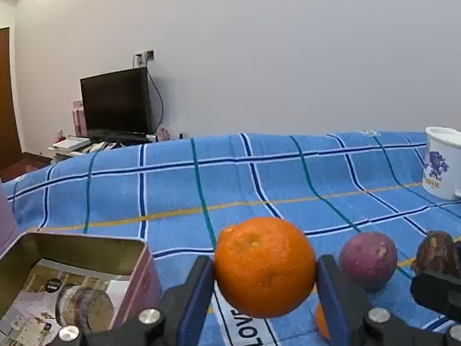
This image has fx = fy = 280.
Which would a tape measure from the camera show a smaller reading for, the dark round fruit seen at <368, 258> or the orange seen at <263, 258>?
the orange
If both were identical tools, which would look larger to this wrist camera, the orange seen at <263, 258> or the dark round fruit seen at <368, 258>?
the orange
If I stand where the camera is, which way do I move my hand to go from the orange seen at <263, 258> to the dark round fruit seen at <368, 258>, right or left?
right
Someone sees this photo reflected in a mirror. Which half, left or right, should they look at to find the dark round fruit seen at <368, 258>?
left
